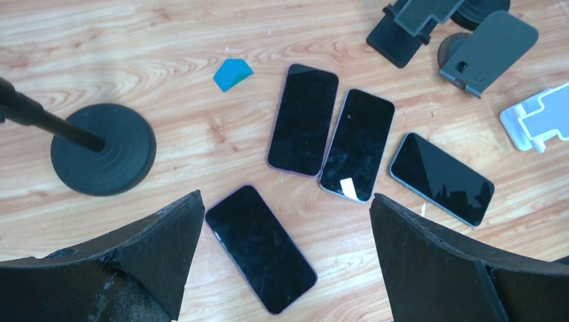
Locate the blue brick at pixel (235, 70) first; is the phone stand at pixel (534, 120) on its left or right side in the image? Right.
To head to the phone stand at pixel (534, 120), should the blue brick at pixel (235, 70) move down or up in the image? Down.
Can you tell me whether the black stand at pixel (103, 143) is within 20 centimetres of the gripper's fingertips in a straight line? No.
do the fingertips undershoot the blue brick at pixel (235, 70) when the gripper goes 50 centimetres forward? No.
